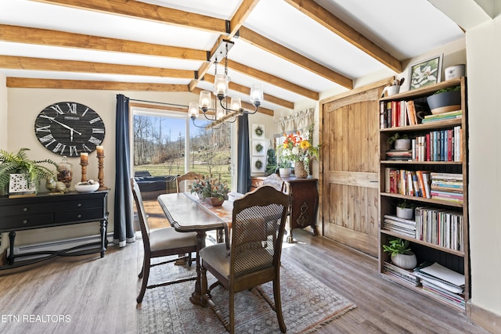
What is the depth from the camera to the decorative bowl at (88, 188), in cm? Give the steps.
Opposite edges: (74, 188), (99, 186)
Physical span across the view ≈ 32.3 cm
Span in pixels = √((99 − 74)² + (188 − 186)²) = 25 px
Focal length ≈ 230 px
Depth = focal length × physical span / span in pixels = 230 × 32.3 / 25 = 297.2 cm
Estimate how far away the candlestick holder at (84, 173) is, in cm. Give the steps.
Opposite edges: (84, 163), (84, 181)
Physical span across the view ≈ 25.0 cm
Span in pixels = 181 − 163 = 18 px
Depth = focal length × physical span / span in pixels = 230 × 25.0 / 18 = 319.4 cm
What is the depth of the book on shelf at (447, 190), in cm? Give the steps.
Opposite edges: (431, 188), (463, 190)
Physical span across the view ≈ 28.3 cm
Span in pixels = √((463 − 431)² + (190 − 188)²) = 32 px
Depth = focal length × physical span / span in pixels = 230 × 28.3 / 32 = 203.4 cm
